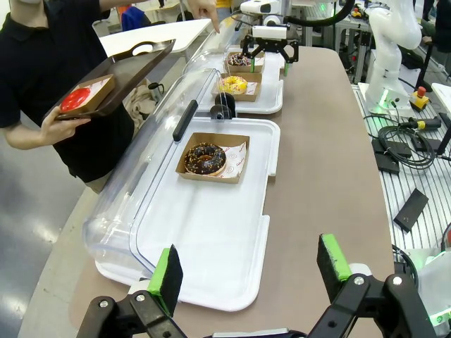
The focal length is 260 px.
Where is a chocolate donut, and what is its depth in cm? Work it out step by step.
Pixel: (205, 158)
Edge pixels: (184, 159), (225, 159)
Span in the image = 225 − 184 = 41 px
Real span ≈ 9.1 cm
Depth = focal length × real span ÷ span in the image = 260 × 9.1 ÷ 41 = 57.7 cm
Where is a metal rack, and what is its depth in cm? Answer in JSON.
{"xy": [409, 141], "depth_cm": 76.3}
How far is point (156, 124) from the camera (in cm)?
41.6
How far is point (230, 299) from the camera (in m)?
0.369
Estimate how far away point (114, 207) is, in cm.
31.8
